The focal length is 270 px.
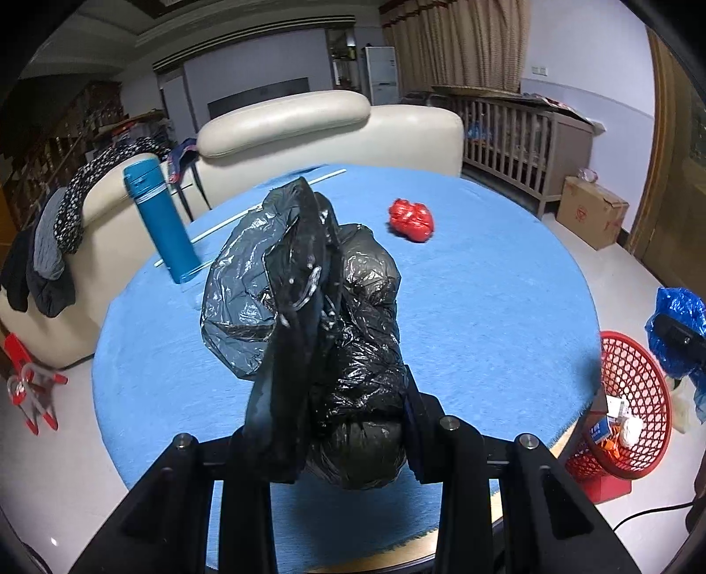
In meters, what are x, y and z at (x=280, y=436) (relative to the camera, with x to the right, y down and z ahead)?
(-0.020, 0.037, 0.066)

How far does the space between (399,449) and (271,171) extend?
0.827 metres

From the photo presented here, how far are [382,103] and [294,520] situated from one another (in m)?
5.001

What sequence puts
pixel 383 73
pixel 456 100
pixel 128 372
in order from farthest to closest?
1. pixel 383 73
2. pixel 456 100
3. pixel 128 372

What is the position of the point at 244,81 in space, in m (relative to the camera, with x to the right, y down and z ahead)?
(-1.726, -3.533, 2.998)

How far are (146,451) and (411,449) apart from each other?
29.1cm

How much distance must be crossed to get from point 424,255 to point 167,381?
0.386 meters

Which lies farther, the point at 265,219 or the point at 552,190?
the point at 552,190

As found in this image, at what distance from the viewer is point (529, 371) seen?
0.744 ft

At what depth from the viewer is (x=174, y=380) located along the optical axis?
0.265m

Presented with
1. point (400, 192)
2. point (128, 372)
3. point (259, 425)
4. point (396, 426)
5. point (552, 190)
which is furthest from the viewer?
point (552, 190)

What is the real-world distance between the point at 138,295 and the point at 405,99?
14.742ft

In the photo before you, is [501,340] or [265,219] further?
[501,340]

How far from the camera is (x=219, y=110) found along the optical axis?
3.171m

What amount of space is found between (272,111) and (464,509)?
2.784 feet

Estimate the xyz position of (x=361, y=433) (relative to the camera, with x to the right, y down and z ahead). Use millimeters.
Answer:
(3, 45, 86)

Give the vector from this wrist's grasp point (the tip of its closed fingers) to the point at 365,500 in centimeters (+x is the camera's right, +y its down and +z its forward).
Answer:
(1.0, 11.6, 3.7)

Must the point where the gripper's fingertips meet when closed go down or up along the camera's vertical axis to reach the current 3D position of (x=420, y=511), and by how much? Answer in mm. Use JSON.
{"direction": "down", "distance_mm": 122}

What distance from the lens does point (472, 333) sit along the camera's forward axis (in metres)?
0.273

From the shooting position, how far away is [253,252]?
0.106 metres

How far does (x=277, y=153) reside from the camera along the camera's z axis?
0.697 meters

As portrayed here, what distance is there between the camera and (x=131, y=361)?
0.290 metres

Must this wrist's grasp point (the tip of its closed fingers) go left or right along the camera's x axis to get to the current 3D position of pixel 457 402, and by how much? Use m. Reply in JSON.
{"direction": "right", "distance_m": 0.094}

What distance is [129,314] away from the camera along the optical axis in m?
0.370

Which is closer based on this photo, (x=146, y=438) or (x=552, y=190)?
(x=146, y=438)

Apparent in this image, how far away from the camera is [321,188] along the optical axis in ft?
2.087

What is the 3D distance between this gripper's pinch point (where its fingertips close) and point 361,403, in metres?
0.039
